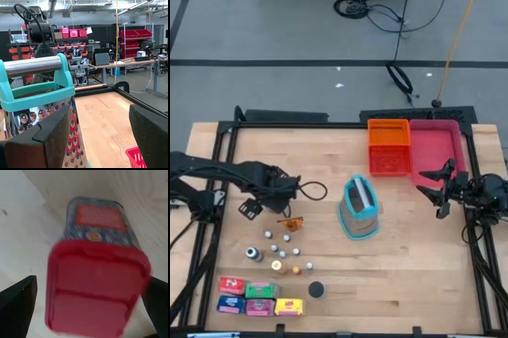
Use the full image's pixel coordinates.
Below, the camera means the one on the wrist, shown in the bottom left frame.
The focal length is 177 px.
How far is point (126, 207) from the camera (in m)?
0.144
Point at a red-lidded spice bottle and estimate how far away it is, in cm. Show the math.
Location: (96, 286)
Edges: (47, 260), (149, 277)
Size in pixels = sqrt((149 - 47)^2 + (277 - 260)^2) = 103 px
Real size ≈ 4.9 cm
Distance from the camera = focal length * real size / size in pixels = 177 * 4.9 / 103 = 8.4 cm
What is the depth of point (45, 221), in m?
0.155
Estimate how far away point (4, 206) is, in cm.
15.0
